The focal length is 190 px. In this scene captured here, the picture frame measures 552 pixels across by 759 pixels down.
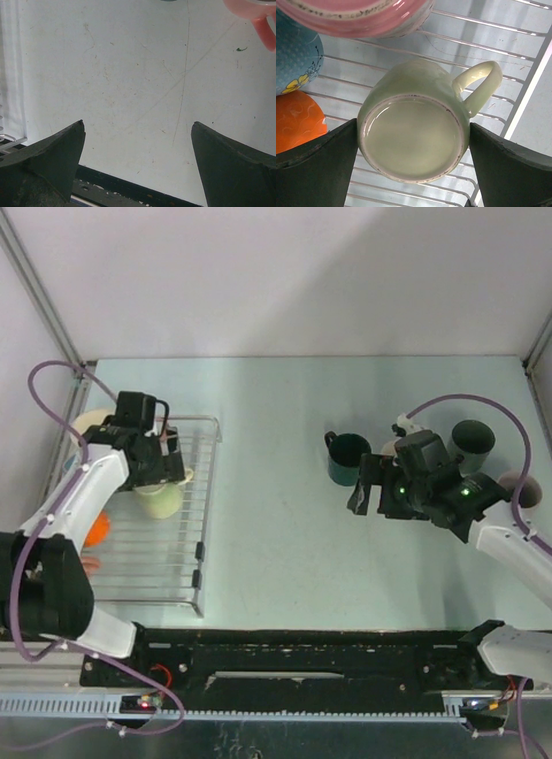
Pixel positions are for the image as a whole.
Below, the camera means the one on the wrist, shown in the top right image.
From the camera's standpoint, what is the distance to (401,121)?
11.7 cm

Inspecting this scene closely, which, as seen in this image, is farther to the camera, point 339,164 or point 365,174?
point 365,174

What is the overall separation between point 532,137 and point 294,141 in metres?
0.300

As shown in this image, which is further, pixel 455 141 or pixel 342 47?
pixel 342 47

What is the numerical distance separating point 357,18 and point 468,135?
94 millimetres

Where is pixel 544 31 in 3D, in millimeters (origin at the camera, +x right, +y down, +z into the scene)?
(156, -86, 218)

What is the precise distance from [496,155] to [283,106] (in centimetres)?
18.8

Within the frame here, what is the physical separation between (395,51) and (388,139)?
0.470ft

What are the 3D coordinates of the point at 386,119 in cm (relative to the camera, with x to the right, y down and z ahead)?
(-1.8, 1.0, 11.7)

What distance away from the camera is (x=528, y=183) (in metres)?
0.069

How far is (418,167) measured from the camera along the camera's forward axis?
0.414 feet

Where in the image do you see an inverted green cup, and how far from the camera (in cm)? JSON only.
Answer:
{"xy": [412, 138], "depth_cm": 12.0}

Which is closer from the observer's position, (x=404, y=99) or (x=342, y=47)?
(x=404, y=99)

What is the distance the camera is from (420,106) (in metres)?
0.113

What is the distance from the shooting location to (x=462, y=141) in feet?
0.392

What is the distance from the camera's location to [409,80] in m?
0.119

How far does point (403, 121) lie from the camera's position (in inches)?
4.62

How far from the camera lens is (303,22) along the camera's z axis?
0.078 metres
